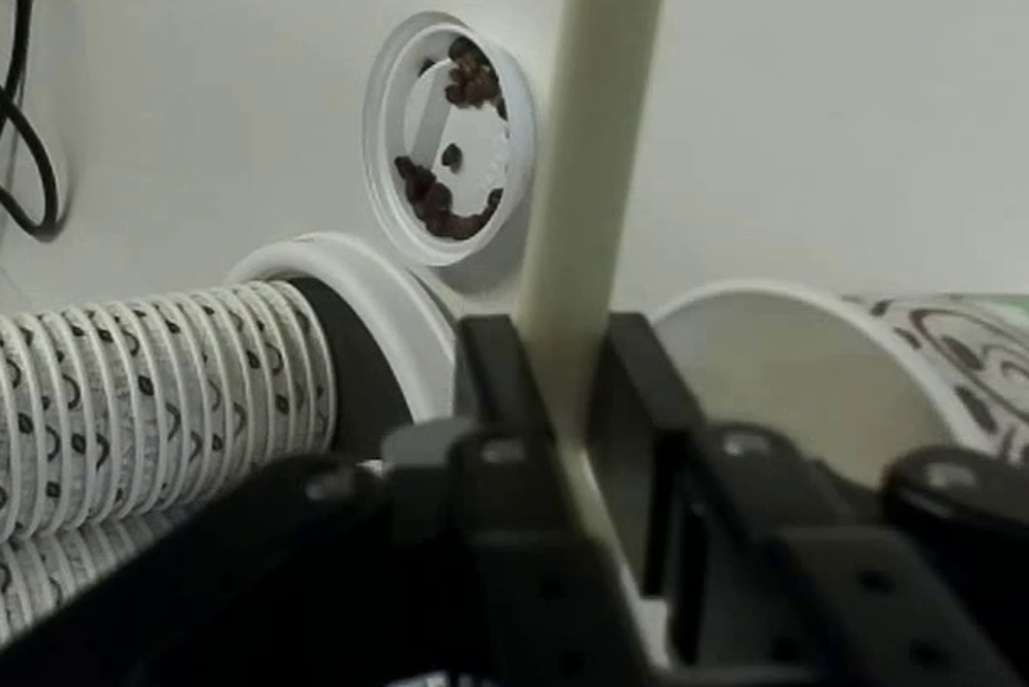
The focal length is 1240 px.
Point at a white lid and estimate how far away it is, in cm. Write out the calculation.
Location: (452, 117)
Edges: (449, 16), (449, 265)
Apparent span = 265 − 16 = 249 px
Real span ≈ 9.5 cm
Depth = focal length × real span / apparent span = 1240 × 9.5 / 249 = 47.3 cm
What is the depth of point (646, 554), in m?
0.141
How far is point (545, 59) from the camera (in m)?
0.428
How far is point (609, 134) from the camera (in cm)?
15.0
